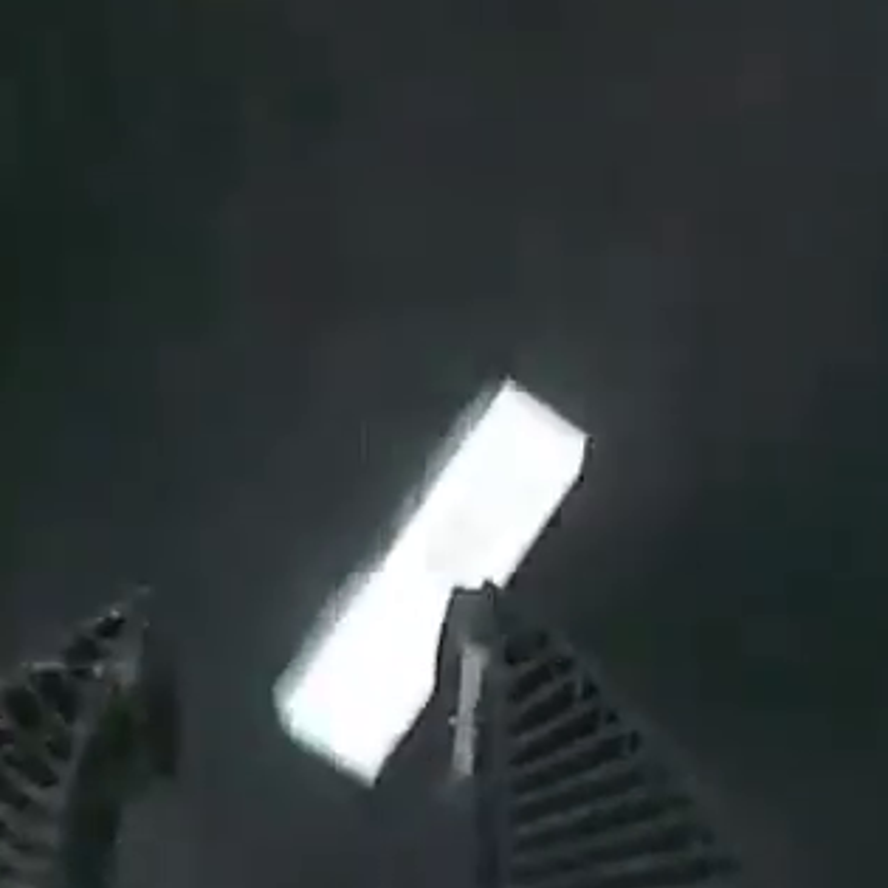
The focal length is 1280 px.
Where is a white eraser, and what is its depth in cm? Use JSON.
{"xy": [438, 545], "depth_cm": 20.1}
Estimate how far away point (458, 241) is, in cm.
20.2
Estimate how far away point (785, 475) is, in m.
0.206
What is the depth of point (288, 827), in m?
0.198
